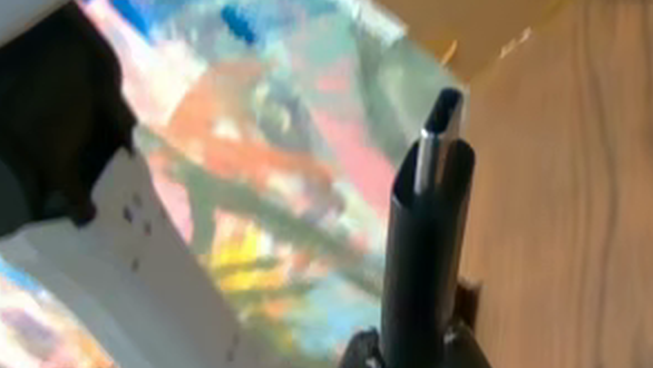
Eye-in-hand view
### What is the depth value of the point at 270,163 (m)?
1.129 meters

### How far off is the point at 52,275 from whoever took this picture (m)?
0.331 meters

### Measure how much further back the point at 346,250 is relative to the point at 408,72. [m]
0.298 meters

